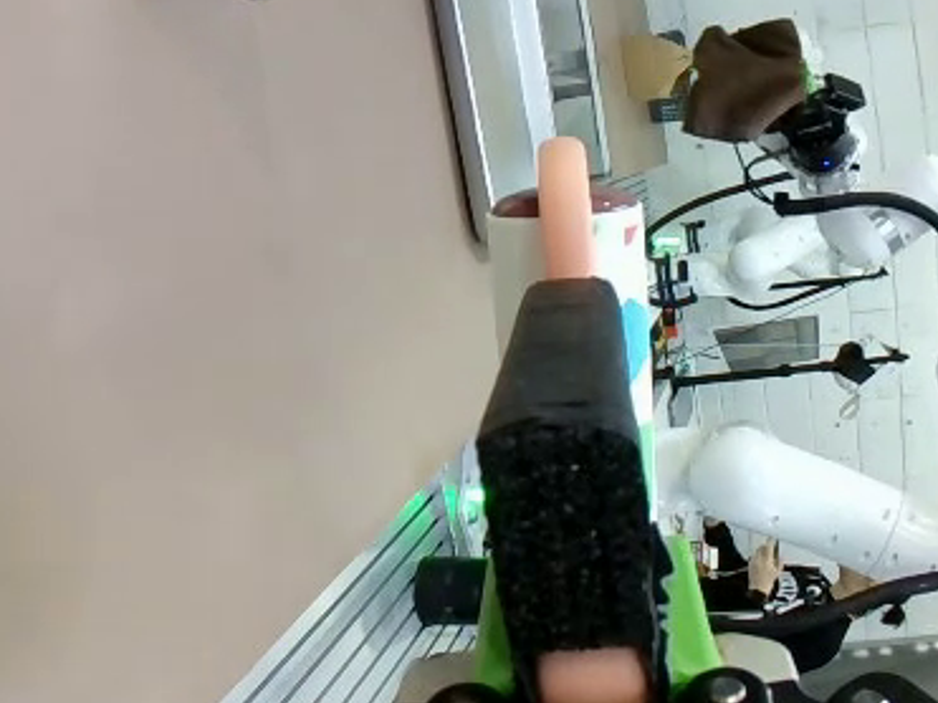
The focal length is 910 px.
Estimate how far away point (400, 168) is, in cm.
68.5
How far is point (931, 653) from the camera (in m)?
4.43
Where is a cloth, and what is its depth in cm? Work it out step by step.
Position in the image: (752, 67)
Opposite edges: (696, 79), (802, 79)
Apparent span = 802 - 696 = 106 px
True span: about 11.0 cm
Distance = focal length * true span / apparent span = 910 * 11.0 / 106 = 94.4 cm
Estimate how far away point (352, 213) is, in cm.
60.6
